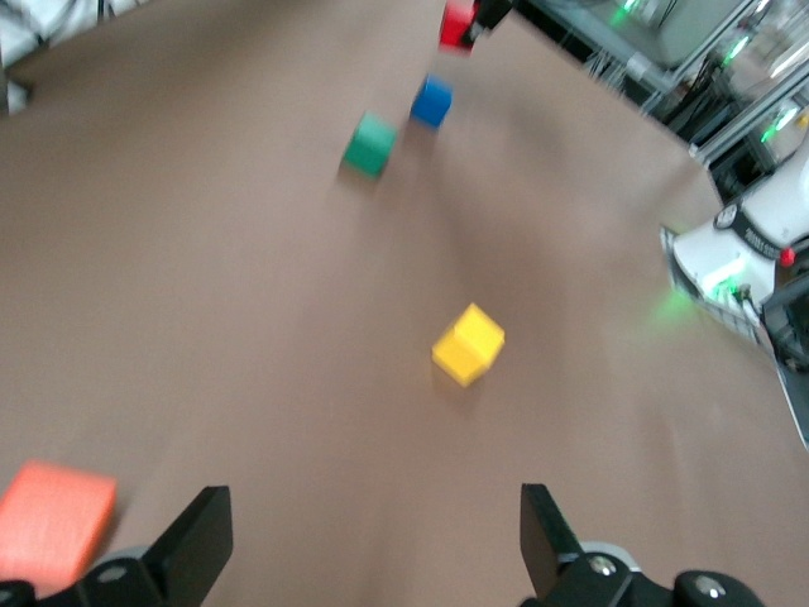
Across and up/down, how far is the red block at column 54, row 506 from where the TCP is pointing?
Left by 8in / down by 2in.

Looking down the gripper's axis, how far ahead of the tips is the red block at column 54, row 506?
4in.

